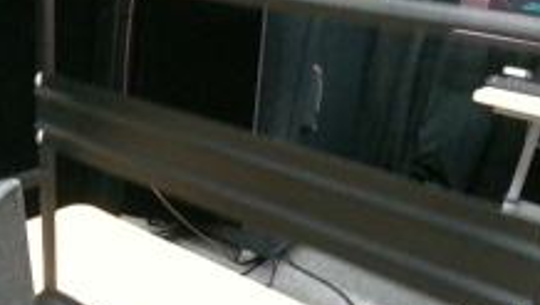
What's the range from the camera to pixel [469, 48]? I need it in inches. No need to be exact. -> That's 88 inches.
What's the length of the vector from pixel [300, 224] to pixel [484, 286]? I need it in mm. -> Just about 82 millimeters.
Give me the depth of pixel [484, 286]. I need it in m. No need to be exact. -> I'd say 0.23 meters.
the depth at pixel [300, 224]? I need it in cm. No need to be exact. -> Roughly 25 centimeters.
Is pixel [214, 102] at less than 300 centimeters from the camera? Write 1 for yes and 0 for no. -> 1
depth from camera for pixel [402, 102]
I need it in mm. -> Approximately 2406 millimeters.
